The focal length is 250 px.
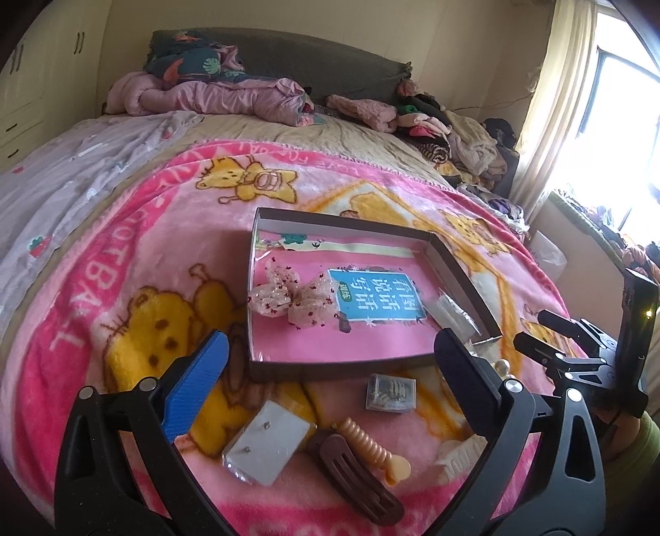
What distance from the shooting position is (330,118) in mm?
1444

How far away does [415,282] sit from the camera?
356mm

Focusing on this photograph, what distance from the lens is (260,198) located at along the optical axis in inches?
16.66

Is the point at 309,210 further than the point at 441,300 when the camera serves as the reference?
Yes

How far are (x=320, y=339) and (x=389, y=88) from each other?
2.06 meters

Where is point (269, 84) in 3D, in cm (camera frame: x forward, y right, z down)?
(97.1, -28.8, -85.4)

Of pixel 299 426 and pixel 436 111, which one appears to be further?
pixel 436 111

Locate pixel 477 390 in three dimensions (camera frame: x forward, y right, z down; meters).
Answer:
(0.068, 0.051, 0.044)

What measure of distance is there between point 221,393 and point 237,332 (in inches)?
2.55

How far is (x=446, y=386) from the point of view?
23.3cm

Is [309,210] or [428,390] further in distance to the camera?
[309,210]

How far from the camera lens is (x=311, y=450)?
0.16 metres

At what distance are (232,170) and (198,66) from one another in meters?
0.95

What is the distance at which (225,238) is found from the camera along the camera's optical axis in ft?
1.04

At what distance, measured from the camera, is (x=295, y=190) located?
478mm

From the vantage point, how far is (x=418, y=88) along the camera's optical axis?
1.59 m

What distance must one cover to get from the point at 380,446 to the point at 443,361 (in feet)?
0.44

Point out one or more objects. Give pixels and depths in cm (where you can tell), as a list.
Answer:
- small earring card [267, 445]: 14.9 cm
- brown hair clip [355, 474]: 15.0 cm
- sheer speckled bow [294, 298]: 25.2 cm
- small clear case [390, 393]
- beige spiral clip [373, 447]: 16.5 cm
- shallow box [330, 368]: 19.2 cm
